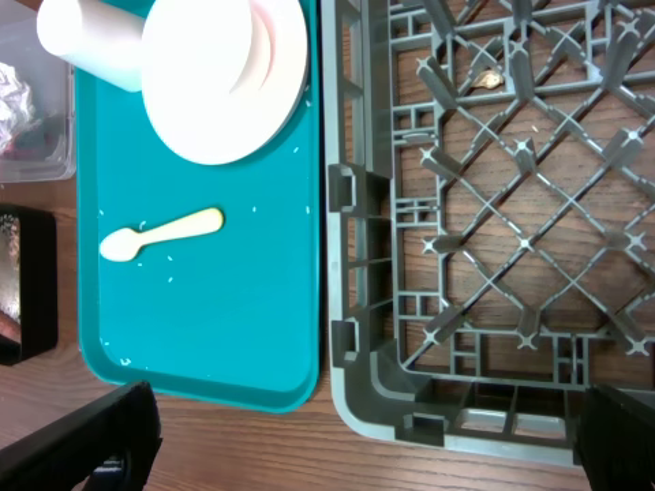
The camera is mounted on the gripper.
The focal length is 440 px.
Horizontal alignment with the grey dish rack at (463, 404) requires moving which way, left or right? Right.
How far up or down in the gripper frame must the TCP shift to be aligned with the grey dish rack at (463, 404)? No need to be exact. Down: 15 centimetres.
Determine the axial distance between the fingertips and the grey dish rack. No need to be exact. 15 centimetres.
